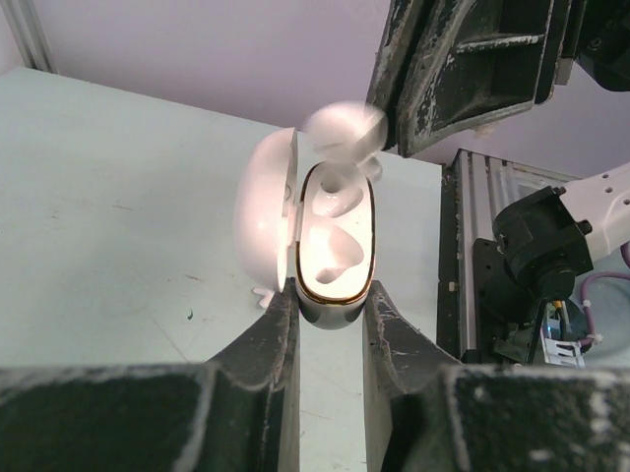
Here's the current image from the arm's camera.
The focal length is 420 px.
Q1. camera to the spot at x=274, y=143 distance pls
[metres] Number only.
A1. 0.121

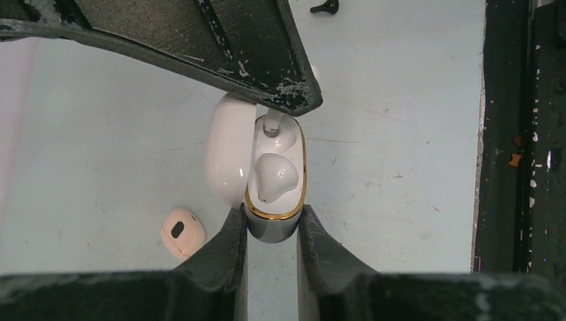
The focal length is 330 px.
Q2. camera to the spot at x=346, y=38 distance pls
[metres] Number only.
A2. 0.318

